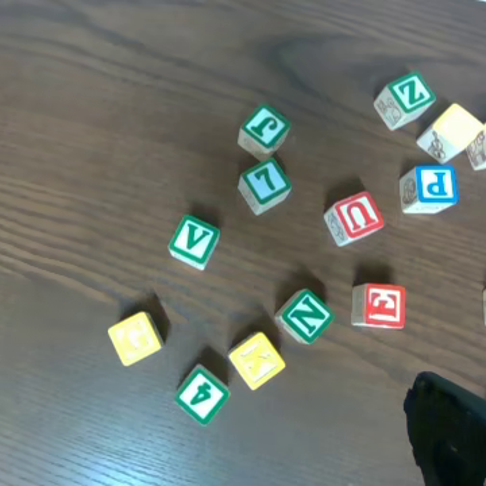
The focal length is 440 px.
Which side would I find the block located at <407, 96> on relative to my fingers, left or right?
Right.
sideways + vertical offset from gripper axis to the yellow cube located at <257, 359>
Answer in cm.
Shift 4.7 centimeters right and 14.2 centimeters down.
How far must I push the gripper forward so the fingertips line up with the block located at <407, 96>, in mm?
Estimated 297 millimeters.
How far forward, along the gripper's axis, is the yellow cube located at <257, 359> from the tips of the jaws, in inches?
It's 6.9 inches.
